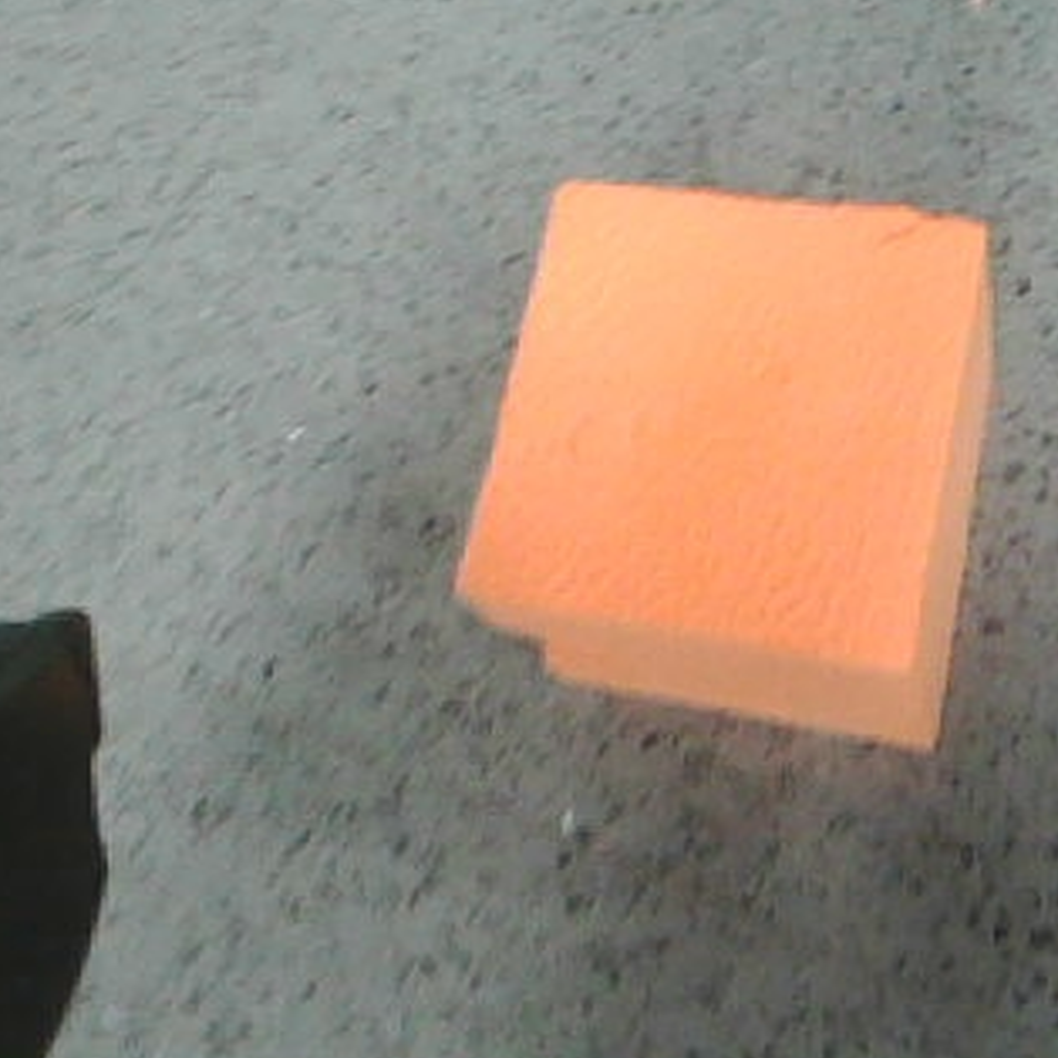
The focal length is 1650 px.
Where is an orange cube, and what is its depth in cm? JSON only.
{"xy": [722, 510], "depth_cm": 20.5}
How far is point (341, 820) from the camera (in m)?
0.263
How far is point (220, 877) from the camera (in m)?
0.264
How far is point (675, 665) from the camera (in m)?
0.225
